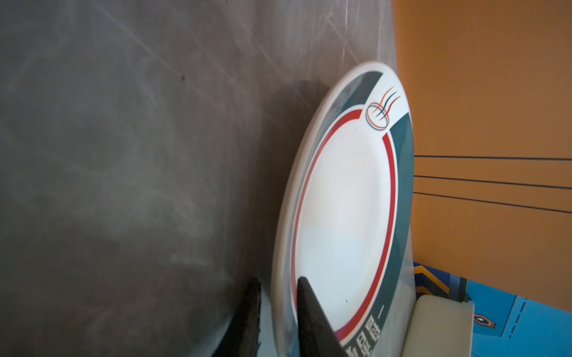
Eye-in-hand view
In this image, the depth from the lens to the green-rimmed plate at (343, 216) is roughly 14.5 centimetres.
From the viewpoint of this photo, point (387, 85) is 13.8 centimetres away.
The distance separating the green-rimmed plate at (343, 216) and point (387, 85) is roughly 9.1 centimetres.
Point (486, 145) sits 25.2 centimetres from the camera.
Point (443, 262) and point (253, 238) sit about 48.8 centimetres from each other.
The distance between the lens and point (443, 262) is 40.8 centimetres.
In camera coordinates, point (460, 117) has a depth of 25.1 centimetres.
